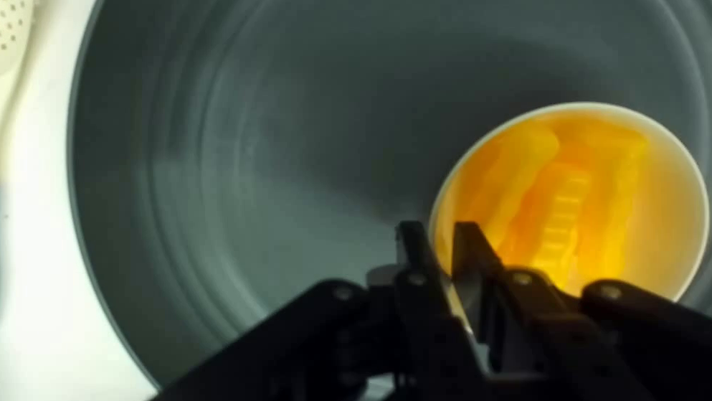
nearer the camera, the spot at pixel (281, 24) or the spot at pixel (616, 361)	The spot at pixel (616, 361).
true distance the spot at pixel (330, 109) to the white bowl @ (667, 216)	4.6 in.
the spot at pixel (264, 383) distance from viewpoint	3.7 in.
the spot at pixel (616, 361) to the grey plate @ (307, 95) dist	5.1 in.
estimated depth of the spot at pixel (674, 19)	6.7 in.
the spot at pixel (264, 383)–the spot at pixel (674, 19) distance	6.6 in.
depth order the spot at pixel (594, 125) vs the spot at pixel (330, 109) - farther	The spot at pixel (330, 109).
